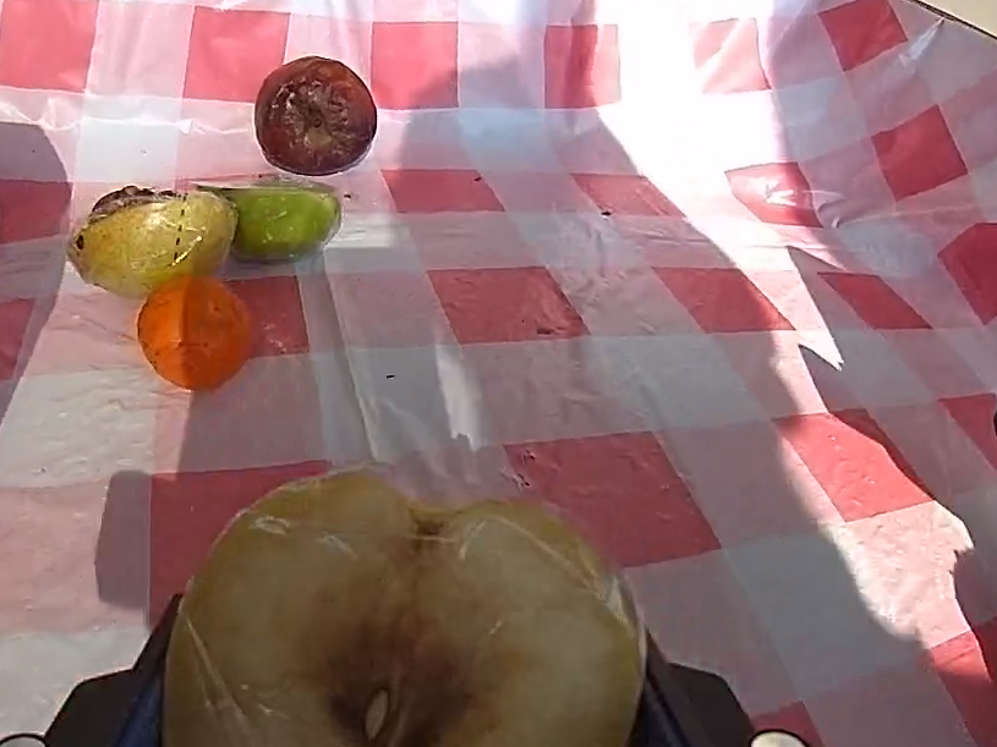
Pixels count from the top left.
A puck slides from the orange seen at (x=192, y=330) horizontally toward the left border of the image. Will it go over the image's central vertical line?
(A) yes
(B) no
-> B
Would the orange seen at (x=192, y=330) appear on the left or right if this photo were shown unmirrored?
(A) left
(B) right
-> A
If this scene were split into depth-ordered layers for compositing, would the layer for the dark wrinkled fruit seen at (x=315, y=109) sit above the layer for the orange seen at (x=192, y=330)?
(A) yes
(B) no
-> B
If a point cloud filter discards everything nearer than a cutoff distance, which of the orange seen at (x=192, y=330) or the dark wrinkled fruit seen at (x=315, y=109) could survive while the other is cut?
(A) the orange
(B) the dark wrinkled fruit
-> B
